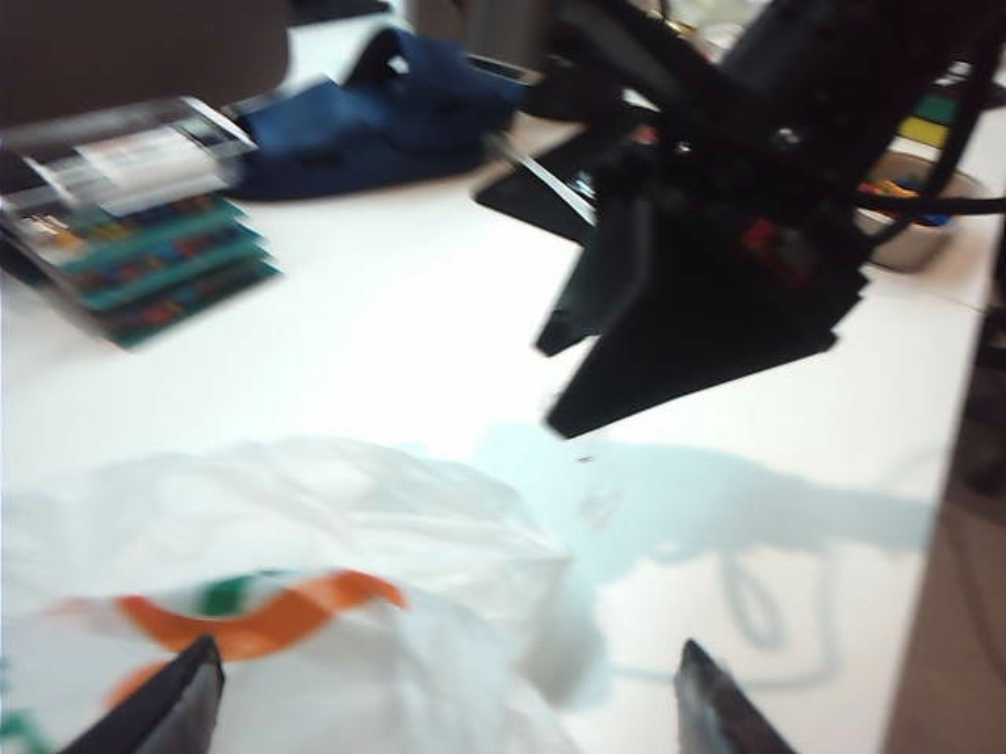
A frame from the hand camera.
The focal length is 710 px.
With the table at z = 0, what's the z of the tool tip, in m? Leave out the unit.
0.221
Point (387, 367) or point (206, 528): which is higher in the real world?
point (206, 528)
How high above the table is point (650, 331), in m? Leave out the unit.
0.192
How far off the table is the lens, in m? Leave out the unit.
0.312
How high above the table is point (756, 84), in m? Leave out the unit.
0.248
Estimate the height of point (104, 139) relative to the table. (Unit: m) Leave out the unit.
0.075
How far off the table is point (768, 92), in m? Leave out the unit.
0.247
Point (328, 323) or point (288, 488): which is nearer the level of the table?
point (328, 323)
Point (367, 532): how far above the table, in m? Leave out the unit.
0.039
